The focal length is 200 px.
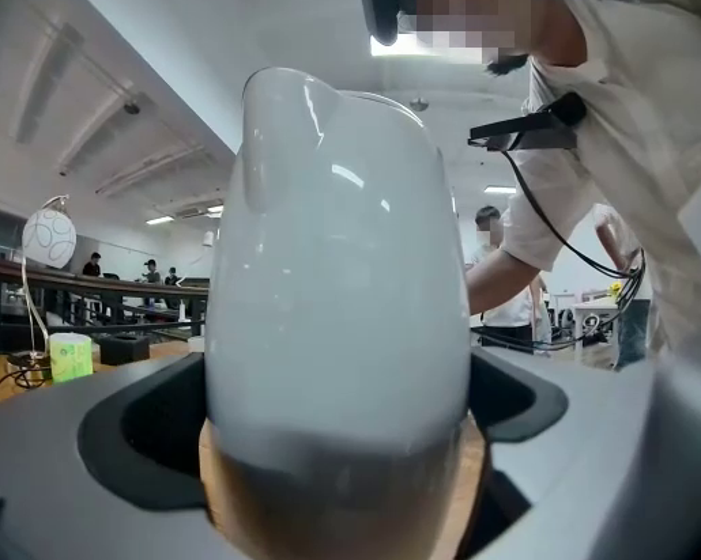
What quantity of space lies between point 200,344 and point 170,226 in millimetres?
6377

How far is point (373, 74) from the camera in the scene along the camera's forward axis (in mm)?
1802

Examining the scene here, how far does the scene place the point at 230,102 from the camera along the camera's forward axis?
4.080 ft

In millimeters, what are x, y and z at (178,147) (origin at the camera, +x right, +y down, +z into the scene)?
(-3058, -2308, 2493)

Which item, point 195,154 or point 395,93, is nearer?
point 395,93

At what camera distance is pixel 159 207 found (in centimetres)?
404.1

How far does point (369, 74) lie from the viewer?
180.5 cm

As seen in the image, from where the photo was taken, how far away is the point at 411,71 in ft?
5.676

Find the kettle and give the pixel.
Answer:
(335, 318)

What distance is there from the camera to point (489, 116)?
2.281m

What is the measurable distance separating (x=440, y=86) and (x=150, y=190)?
6318mm

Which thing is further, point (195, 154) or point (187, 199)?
point (187, 199)

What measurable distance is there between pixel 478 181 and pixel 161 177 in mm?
7252

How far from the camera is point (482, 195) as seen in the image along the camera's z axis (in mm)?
4614

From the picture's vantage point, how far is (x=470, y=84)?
70.93 inches

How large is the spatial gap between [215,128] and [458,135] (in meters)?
3.582

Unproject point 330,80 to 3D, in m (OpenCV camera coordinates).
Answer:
(-0.221, -2.507, 1.885)

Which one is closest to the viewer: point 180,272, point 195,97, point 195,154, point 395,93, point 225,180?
point 195,97
